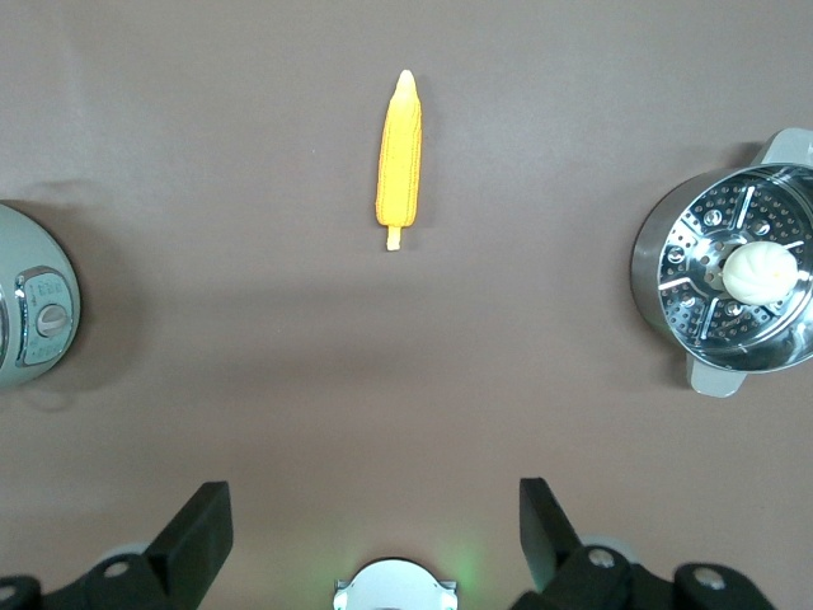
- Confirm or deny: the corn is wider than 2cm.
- yep
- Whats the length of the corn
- 21.0cm
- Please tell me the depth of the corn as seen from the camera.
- 57.6cm
